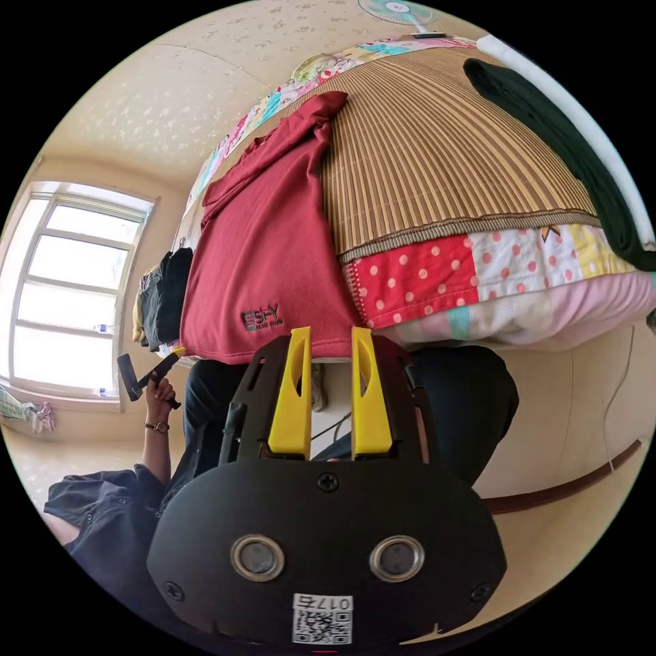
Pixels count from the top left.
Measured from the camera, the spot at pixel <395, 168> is 0.166 m away.
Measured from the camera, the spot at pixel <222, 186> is 0.433 m away.
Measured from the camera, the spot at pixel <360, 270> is 0.183 m away.
